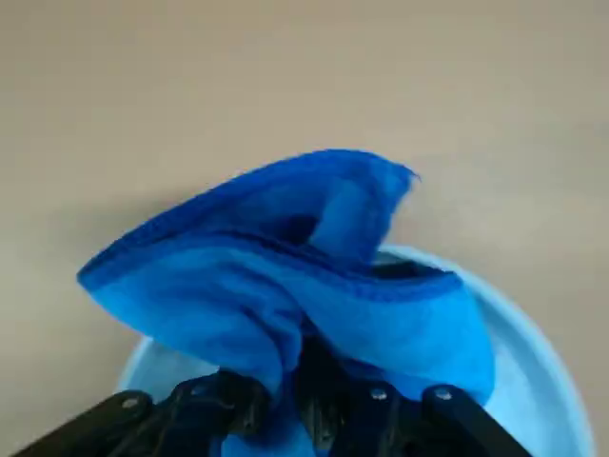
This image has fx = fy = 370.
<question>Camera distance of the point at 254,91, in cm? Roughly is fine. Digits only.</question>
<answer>17</answer>
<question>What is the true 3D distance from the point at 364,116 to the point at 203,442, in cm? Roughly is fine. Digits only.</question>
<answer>14</answer>
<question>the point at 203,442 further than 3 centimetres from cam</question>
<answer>yes</answer>
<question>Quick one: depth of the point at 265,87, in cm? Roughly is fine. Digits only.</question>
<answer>17</answer>
